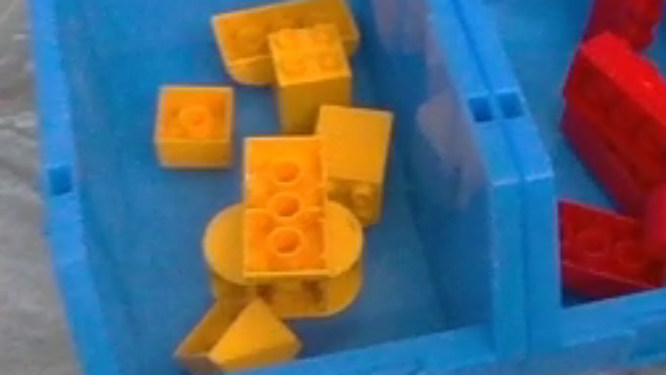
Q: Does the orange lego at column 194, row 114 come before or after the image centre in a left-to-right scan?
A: Before
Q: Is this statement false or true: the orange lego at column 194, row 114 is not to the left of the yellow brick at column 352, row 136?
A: False
